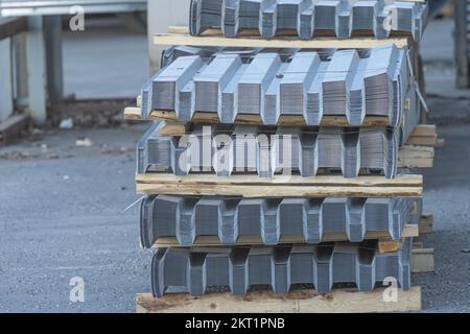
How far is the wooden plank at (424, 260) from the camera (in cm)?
1302.3
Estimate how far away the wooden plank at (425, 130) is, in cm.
1416.4
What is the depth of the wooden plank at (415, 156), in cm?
1275.8
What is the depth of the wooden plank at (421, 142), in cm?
1418.0
